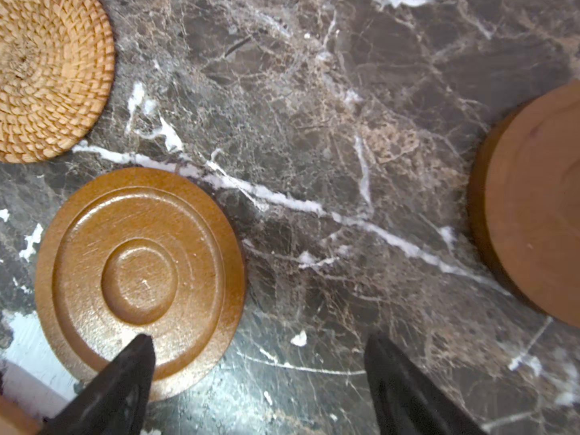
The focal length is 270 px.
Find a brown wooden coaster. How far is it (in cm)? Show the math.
Position in the image: (558, 176)
Opposite edges: (557, 89), (557, 317)
Span in the image = 317 − 89 = 228 px
Physical span ≈ 9.8 cm
Distance = focal length × physical span ÷ span in the image = 270 × 9.8 ÷ 228 = 11.6 cm
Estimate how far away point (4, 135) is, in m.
0.152
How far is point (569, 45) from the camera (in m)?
0.137
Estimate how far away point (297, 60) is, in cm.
14.5
